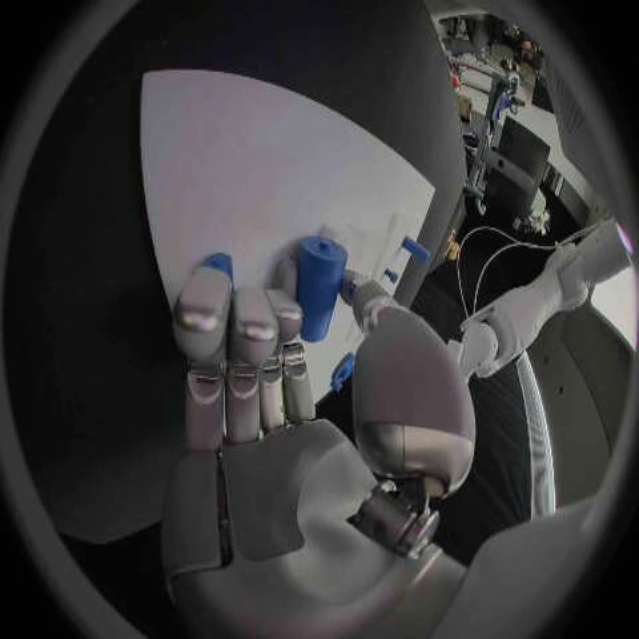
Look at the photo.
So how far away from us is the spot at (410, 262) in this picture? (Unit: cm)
36.2 centimetres
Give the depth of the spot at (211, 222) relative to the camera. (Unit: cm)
7.5 centimetres
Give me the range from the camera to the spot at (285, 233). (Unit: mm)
109 millimetres
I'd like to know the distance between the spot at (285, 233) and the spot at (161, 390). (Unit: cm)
12.9 centimetres
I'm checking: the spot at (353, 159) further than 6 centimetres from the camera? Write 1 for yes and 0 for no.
1
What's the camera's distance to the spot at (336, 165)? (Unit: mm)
104 millimetres
